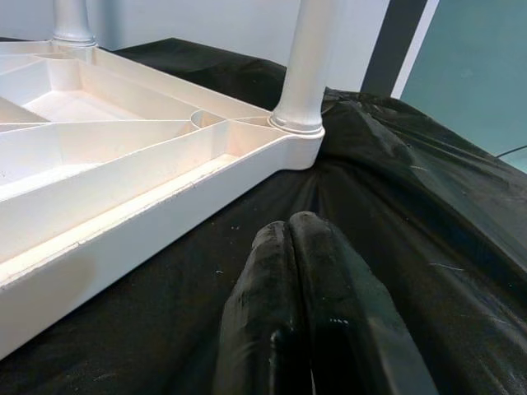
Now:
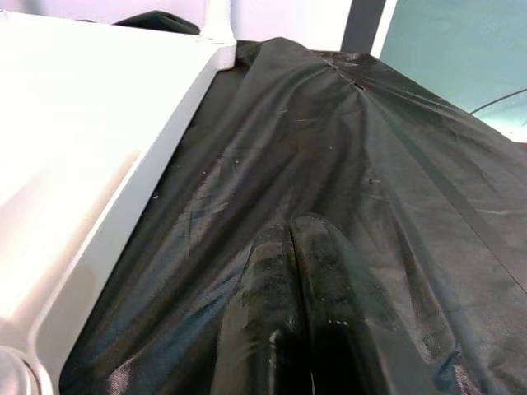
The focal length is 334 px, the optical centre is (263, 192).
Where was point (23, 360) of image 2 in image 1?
out of view
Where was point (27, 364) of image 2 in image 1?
out of view
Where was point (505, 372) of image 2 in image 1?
out of view
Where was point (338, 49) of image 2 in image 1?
[359, 90]
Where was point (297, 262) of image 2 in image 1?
on the gripper
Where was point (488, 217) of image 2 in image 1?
out of view
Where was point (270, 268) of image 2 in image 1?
on the gripper
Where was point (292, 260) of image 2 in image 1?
on the gripper
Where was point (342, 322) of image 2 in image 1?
on the gripper
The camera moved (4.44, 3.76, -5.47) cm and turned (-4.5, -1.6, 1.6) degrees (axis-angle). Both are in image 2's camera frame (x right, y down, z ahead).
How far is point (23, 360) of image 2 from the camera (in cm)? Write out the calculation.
Match in image 1: out of view, so can't triangulate
Depth by eye: about 9.8 cm
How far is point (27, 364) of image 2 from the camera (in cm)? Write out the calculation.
Match in image 1: out of view, so can't triangulate
Depth by eye: about 9.8 cm
